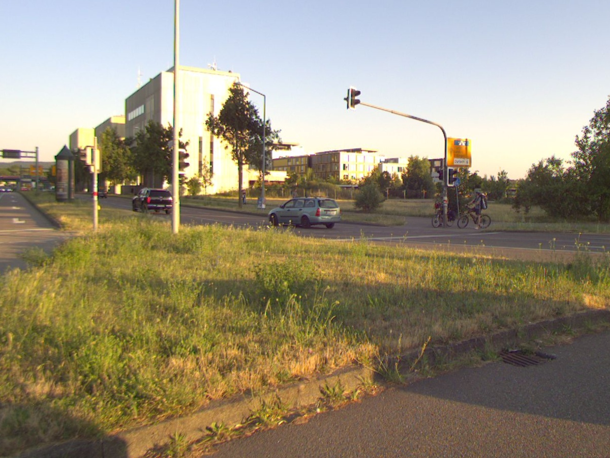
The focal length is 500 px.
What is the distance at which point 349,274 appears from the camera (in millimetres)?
8152

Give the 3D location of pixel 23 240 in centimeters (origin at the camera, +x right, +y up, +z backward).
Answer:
(-880, -30, -1726)

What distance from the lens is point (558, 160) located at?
29.6 meters

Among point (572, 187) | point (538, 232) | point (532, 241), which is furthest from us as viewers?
point (572, 187)

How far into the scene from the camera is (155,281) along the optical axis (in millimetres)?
7573

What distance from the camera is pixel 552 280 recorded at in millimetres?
7262

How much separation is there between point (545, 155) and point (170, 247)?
25988mm

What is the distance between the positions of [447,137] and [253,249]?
16702 mm

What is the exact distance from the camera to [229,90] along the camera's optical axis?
147ft

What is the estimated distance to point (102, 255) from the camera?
10.1m

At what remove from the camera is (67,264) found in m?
9.12

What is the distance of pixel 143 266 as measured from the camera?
27.1 ft

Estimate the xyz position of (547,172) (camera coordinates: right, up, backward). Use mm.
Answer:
(15452, 3446, -30363)

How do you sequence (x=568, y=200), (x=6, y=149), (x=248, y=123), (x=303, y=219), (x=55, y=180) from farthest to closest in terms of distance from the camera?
(x=6, y=149), (x=55, y=180), (x=248, y=123), (x=568, y=200), (x=303, y=219)

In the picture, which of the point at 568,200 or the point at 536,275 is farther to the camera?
the point at 568,200

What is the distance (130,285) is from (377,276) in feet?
11.5

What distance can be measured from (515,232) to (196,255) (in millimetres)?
15957

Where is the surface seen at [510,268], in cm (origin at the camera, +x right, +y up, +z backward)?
(350, -65, -827)

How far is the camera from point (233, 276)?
8.04m

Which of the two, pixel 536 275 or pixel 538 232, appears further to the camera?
pixel 538 232

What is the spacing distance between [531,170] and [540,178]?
869 mm

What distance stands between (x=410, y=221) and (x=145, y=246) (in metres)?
19.7

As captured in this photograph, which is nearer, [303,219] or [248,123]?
[303,219]
